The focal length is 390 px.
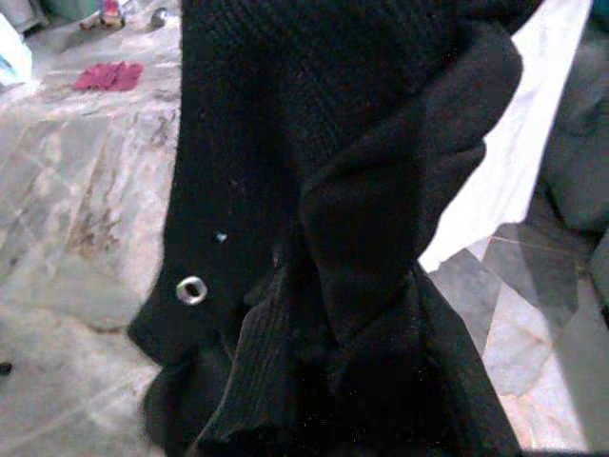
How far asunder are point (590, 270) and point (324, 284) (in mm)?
1125

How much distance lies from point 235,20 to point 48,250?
1.204 meters

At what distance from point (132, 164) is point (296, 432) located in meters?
1.365

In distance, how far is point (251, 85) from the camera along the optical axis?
0.218 ft

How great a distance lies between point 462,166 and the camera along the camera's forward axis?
0.211 ft

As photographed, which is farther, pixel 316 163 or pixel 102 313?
pixel 102 313

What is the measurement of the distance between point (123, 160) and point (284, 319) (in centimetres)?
138.1

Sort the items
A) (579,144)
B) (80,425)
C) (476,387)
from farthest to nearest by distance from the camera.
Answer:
(579,144) → (80,425) → (476,387)

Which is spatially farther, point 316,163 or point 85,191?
point 85,191

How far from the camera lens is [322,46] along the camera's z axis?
0.191 ft

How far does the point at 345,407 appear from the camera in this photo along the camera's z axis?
0.065 metres

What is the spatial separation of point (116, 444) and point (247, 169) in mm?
885

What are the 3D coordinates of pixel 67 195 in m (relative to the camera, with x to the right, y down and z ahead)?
(-0.744, -0.087, 1.175)

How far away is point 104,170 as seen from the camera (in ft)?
4.097

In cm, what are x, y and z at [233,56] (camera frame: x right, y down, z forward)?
(-1.2, -2.8, 6.4)

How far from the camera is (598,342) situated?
0.881 m

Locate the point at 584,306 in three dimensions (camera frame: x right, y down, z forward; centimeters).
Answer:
(68.5, 20.4, 93.7)

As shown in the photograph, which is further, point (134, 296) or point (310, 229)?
point (134, 296)

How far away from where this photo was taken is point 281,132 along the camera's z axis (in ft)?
0.229

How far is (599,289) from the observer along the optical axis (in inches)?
35.01

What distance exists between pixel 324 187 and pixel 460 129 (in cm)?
2.4

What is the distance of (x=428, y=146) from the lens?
2.29 inches

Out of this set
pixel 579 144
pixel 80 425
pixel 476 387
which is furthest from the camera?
pixel 579 144
